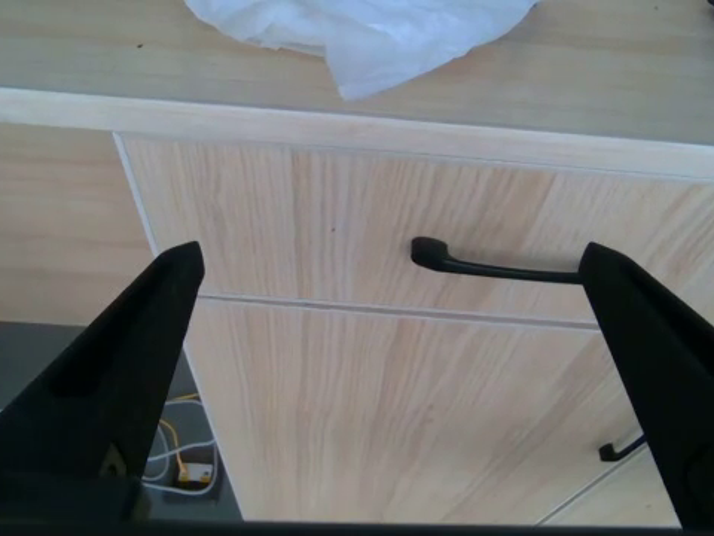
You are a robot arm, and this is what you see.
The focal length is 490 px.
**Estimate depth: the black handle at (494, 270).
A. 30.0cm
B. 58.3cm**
A. 30.0cm

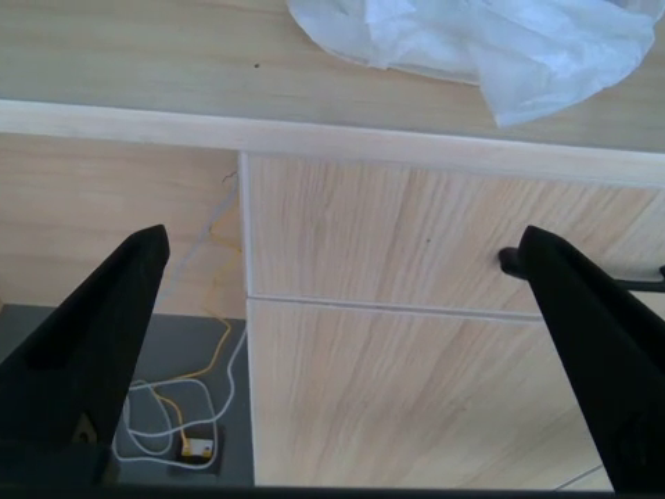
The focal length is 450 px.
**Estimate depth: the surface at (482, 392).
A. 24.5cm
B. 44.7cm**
B. 44.7cm

